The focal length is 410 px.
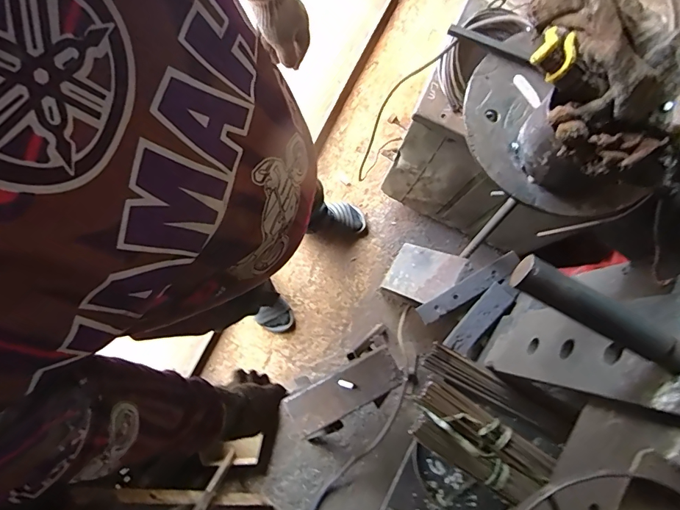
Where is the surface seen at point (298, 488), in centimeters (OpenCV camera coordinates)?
(-11.8, 66.4, 116.8)

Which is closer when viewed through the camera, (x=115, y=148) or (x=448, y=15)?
(x=115, y=148)

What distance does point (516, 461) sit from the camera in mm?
841

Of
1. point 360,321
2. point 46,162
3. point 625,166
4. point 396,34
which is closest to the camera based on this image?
point 46,162

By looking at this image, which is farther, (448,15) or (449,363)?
(448,15)

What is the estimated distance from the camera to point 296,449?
1197 mm

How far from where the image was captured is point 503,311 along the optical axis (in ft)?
3.472

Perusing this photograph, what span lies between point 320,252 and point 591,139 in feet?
3.246

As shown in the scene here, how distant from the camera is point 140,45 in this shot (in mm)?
196

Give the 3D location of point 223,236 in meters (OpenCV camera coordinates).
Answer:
(-0.084, -0.013, 0.292)

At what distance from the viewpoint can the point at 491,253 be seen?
4.337 feet

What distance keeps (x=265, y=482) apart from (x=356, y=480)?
0.869 ft

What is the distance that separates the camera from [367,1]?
1.567 meters

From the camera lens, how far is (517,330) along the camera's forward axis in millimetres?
821

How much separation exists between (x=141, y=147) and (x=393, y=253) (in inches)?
45.42

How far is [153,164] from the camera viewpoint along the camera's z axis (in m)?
0.227

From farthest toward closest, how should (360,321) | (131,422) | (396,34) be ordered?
(396,34)
(360,321)
(131,422)

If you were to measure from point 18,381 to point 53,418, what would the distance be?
0.084m

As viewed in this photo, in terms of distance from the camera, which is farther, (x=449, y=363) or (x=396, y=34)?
(x=396, y=34)

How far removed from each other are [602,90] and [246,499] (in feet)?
3.925

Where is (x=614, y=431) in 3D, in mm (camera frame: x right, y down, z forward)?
(287, 185, 447)

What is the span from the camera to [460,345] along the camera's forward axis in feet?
3.345

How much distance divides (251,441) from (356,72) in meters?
1.284
